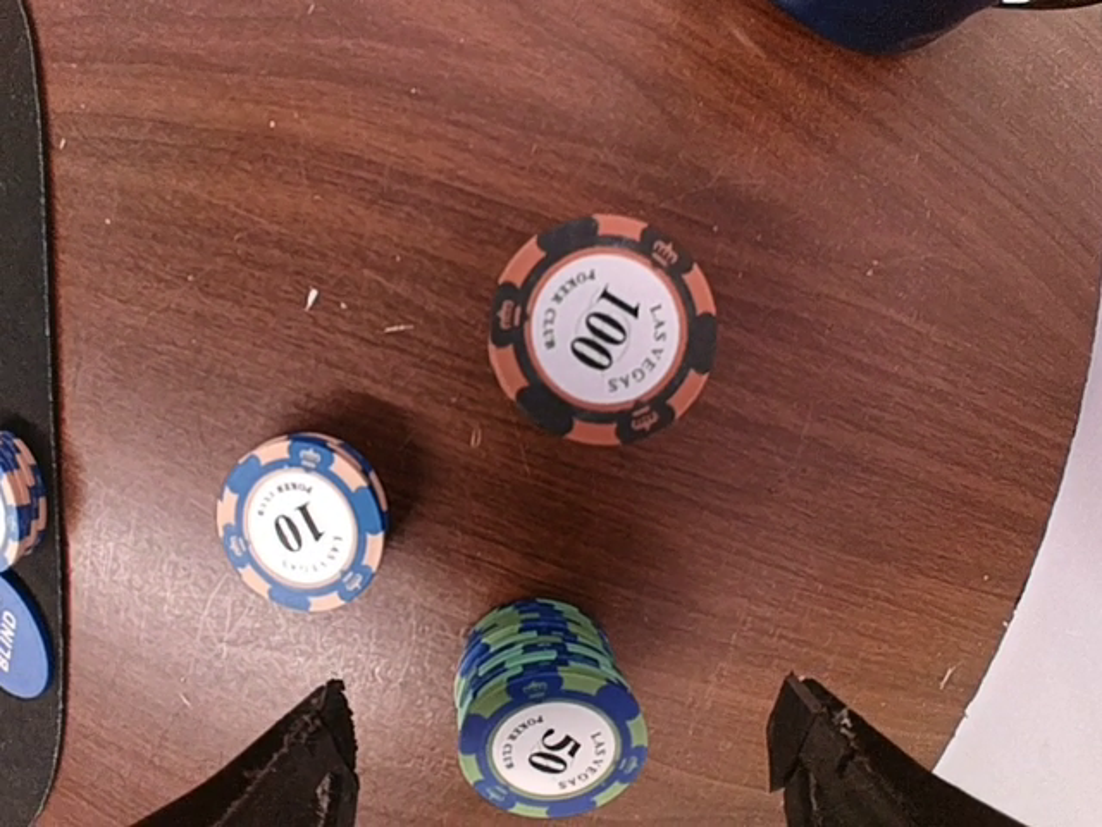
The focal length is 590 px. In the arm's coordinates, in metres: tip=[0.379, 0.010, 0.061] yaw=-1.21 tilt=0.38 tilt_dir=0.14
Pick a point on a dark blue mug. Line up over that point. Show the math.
Dark blue mug: at (879, 26)
Where the gripper would land: (562, 686)
Error right in the image: about 0.091 m
Error up in the image: about 0.156 m
Image right, in the arm's axes = (cos(yaw), sin(yaw)) = (cos(-1.21), sin(-1.21)) = (0.353, -0.936)
Image up, in the arm's axes = (-sin(yaw), cos(yaw)) = (0.936, 0.353)
Move = error right * image right + error up * image up = 0.091 * (0.353, -0.936) + 0.156 * (0.936, 0.353) = (0.178, -0.030) m
New position = tip + move = (0.379, 0.010) + (0.178, -0.030) = (0.557, -0.020) m
Distance to move = sqrt(0.178^2 + (-0.030)^2) = 0.181 m
Lined up to begin with (within 0.02 m)? 0.181 >= 0.02, so no
